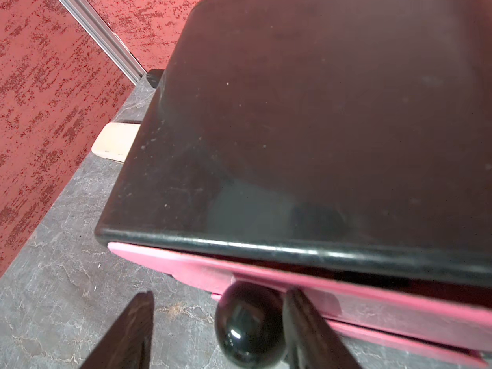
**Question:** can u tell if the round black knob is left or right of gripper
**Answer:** right

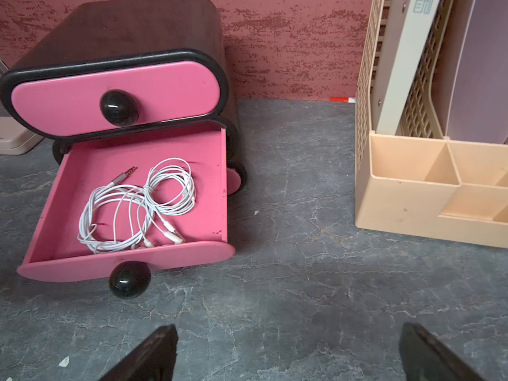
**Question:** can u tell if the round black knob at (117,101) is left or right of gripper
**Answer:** left

